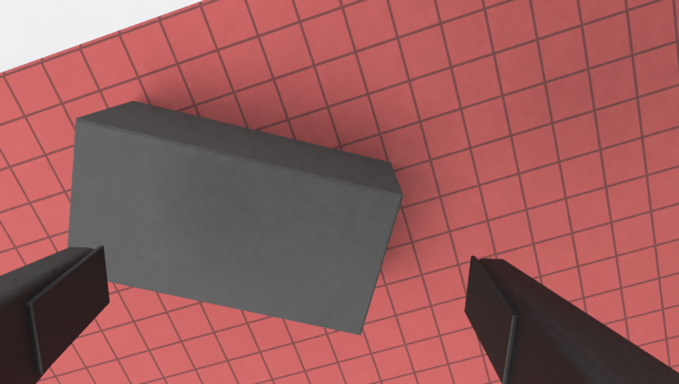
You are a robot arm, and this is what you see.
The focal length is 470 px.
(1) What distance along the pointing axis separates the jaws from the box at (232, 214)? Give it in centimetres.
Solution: 3.4 cm
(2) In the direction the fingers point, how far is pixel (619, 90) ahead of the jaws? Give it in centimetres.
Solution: 7.2 cm
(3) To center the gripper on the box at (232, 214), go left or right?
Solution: Left
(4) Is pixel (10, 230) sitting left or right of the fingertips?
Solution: Left
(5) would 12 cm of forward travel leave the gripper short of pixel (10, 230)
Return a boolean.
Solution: False
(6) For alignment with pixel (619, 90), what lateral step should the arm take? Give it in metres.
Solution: Right by 0.120 m
